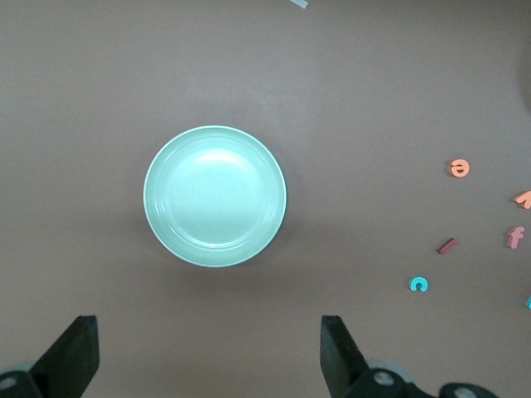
camera to the green plate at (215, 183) distance pls
(Unit: centimeters) Roughly is fine.
54 cm

